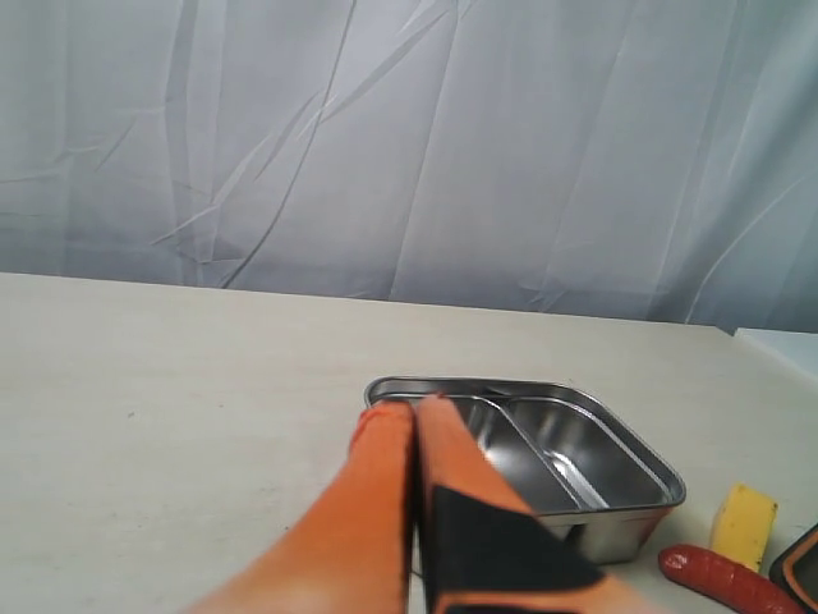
Give the straight-line distance between the small glossy red sausage and the tool tip. Give it in inches. -> about 16 in
Please report the left/right offset of the cheese from the gripper. Give it in inches. -> right by 9 in
i need the depth for the cheese
Give it in inches. -> about 18 in
